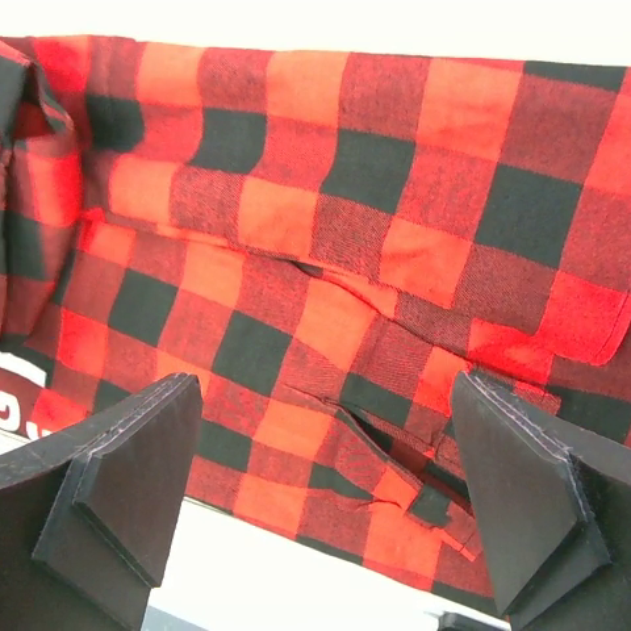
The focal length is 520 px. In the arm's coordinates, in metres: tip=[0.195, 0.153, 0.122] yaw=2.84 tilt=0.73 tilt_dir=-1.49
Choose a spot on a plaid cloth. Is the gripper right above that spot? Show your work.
Plaid cloth: at (321, 233)
Going straight down, the gripper lands at: (394, 306)
Gap right in the picture ≈ -0.036 m
Gap up in the picture ≈ 0.037 m
Picture right, in the arm's axes = (cos(yaw), sin(yaw)) = (cos(2.84), sin(2.84)) = (-0.955, 0.297)
Picture up, in the arm's axes = (-sin(yaw), cos(yaw)) = (-0.297, -0.955)
Move = gap right × picture right + gap up × picture up = -0.036 × (-0.955, 0.297) + 0.037 × (-0.297, -0.955) = (0.023, -0.046) m
Target = tip + move = (0.195, 0.153) + (0.023, -0.046) = (0.218, 0.107) m
Distance to move = √(0.023² + (-0.046)²) = 0.051 m
Lined up (within 0.02 m)? 0.051 ≥ 0.02, so no
